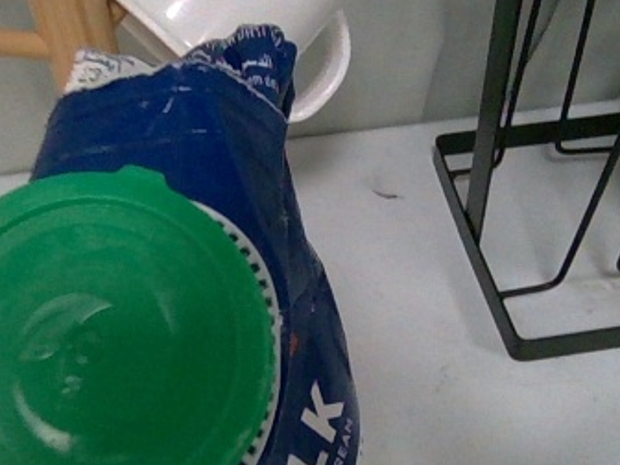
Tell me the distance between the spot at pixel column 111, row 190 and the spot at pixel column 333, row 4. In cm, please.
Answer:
20.4
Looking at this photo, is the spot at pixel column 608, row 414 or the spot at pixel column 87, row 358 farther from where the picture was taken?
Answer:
spot at pixel column 608, row 414
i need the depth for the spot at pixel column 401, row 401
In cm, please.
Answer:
29.2
